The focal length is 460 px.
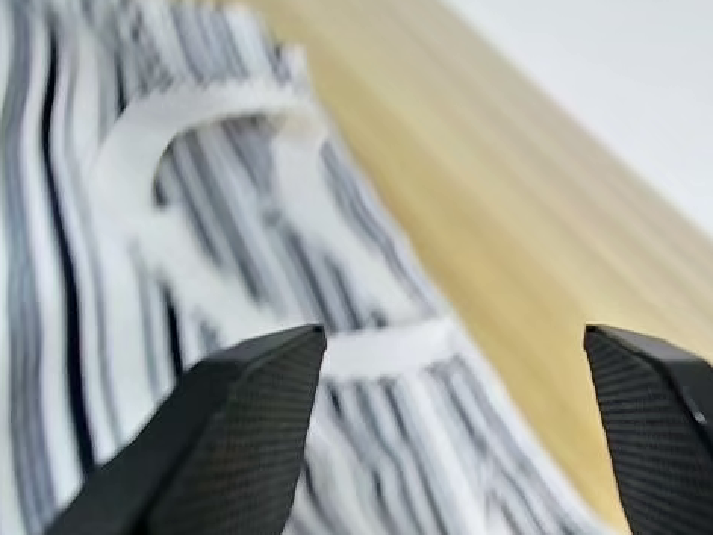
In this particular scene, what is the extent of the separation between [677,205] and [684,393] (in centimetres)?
58.5

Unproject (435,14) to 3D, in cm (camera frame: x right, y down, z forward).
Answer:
(9.8, -30.7, 57.9)

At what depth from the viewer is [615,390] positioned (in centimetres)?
8.0

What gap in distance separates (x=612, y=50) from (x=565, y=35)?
0.060 meters

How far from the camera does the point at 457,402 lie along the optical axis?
216 mm

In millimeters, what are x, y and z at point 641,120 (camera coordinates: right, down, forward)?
(344, -178, 535)

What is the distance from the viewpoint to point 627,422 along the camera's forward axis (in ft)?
0.241

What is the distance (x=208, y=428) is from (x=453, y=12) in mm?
664

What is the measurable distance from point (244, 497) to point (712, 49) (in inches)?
25.10

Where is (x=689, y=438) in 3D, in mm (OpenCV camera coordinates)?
(44, 23, 55)

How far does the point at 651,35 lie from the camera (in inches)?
20.12

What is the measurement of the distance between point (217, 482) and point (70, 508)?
0.016m

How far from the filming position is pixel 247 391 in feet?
0.227

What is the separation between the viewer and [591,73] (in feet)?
1.826

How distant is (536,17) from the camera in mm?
579

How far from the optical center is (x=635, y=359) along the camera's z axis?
7.1 centimetres

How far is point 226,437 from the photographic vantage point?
0.063 metres
